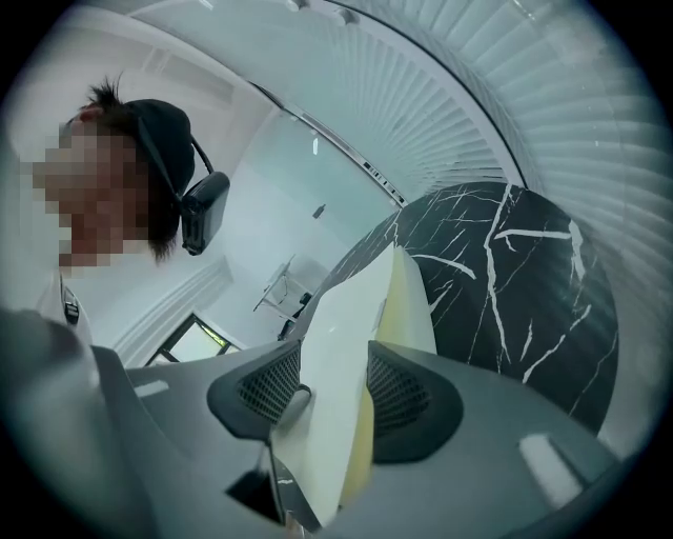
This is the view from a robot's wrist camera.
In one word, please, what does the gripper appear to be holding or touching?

Folder

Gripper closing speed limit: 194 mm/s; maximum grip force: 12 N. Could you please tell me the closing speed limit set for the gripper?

194 mm/s

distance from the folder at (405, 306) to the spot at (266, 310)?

3.69 m

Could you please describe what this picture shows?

A fisheye view shows a gripper with two dark, mesh-textured fingers around a white and pale-yellow object, near a round black table with white veins, with a person wearing head-mounted gear on the left.

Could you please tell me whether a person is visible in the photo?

Yes, on the left.

